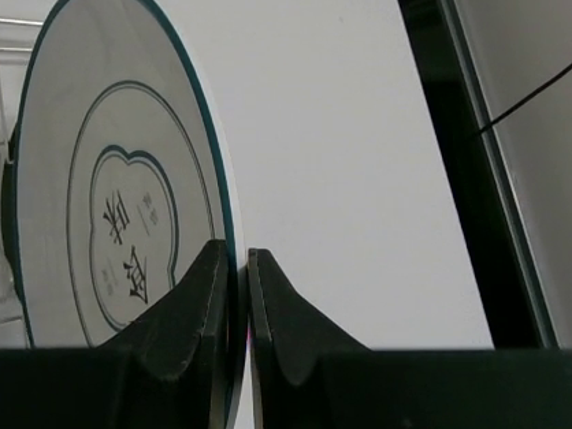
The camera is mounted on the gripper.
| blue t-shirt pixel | Blue t-shirt not visible. |
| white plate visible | Yes. |
